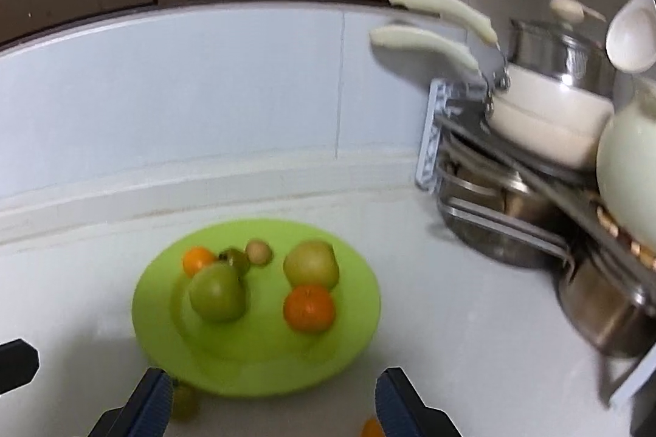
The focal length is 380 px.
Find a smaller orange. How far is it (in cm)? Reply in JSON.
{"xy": [307, 310], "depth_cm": 29.5}
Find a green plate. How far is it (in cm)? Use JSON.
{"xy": [250, 357], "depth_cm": 29.3}
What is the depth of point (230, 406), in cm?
26.5
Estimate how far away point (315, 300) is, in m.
0.297
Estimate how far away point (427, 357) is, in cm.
29.4
